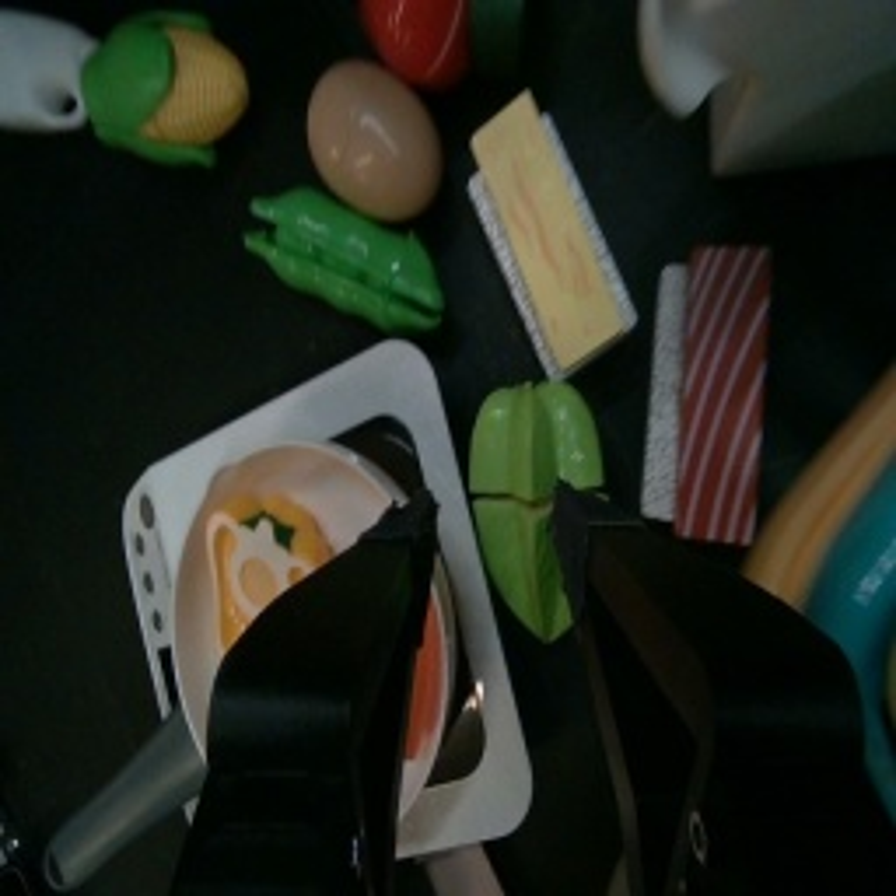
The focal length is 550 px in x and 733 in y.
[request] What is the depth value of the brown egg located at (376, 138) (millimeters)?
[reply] 217 mm
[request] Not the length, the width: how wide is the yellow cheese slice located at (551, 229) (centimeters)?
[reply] 3.7 cm
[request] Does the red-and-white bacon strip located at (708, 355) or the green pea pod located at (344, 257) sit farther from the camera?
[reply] the green pea pod
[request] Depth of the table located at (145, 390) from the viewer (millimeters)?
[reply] 285 mm
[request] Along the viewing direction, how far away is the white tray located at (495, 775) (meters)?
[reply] 0.212 m
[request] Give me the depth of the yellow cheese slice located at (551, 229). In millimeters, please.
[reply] 205 mm
